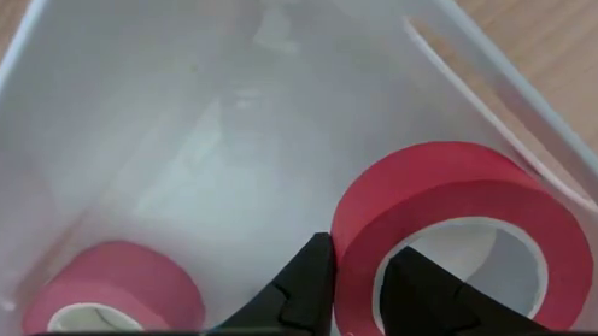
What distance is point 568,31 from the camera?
12.1cm

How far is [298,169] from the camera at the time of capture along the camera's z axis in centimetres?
14.9

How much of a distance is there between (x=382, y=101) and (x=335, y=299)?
0.072 m

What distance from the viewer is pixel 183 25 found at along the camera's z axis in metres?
0.136

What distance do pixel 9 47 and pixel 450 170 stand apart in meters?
0.158

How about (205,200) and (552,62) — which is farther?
(205,200)

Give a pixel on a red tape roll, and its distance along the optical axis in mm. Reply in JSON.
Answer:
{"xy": [456, 199], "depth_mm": 88}

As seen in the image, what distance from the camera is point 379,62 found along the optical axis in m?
0.131

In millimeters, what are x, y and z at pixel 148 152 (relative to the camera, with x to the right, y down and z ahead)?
(-59, -6, 155)

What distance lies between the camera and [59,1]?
5.40 inches

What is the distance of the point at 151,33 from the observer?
13.9cm

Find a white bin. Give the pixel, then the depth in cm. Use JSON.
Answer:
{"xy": [70, 115], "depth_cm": 15.3}

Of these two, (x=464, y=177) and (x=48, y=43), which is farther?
(x=48, y=43)

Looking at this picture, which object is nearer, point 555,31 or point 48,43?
point 555,31

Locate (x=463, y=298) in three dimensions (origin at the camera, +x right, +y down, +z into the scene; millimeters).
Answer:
(29, 23, 66)

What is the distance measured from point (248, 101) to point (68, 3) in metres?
0.069

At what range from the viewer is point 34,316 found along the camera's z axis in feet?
0.478

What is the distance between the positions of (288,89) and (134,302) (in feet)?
0.308

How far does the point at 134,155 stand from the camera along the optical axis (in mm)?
157
